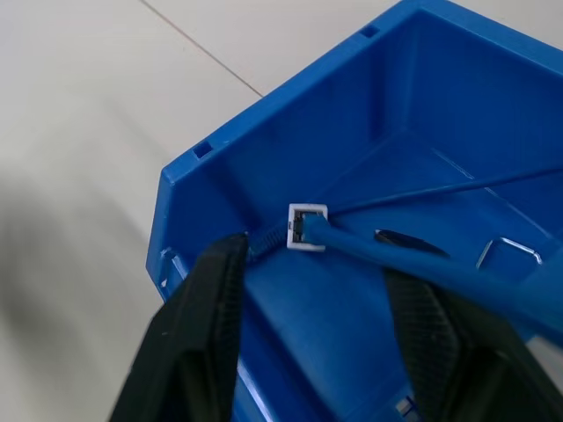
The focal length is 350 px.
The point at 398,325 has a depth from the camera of 0.084 m.
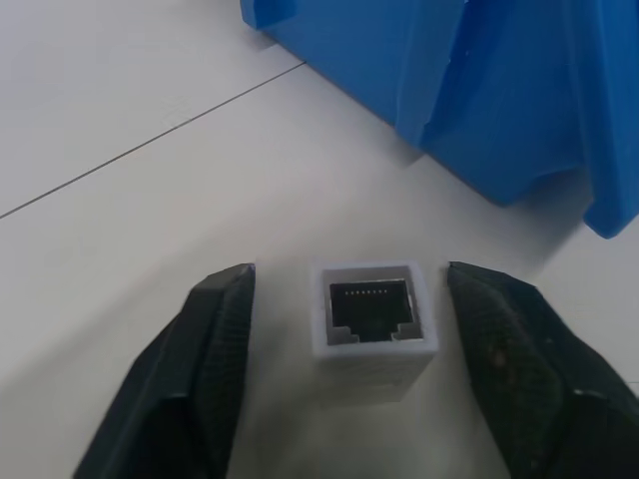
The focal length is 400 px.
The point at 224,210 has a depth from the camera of 0.125 m.
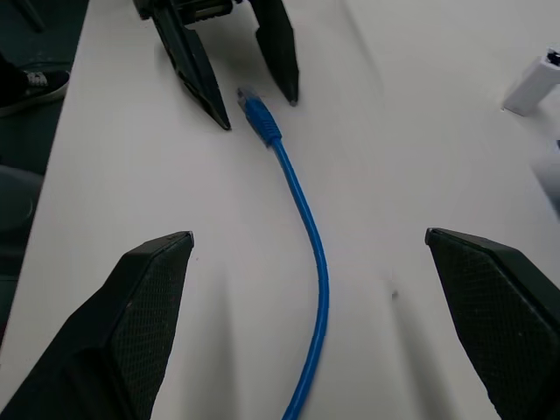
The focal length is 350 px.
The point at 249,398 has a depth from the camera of 0.140 m.
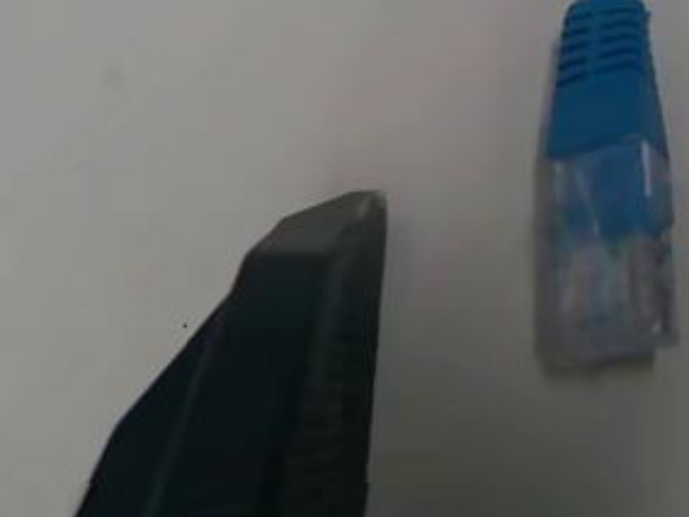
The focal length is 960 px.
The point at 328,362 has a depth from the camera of 0.075 m.
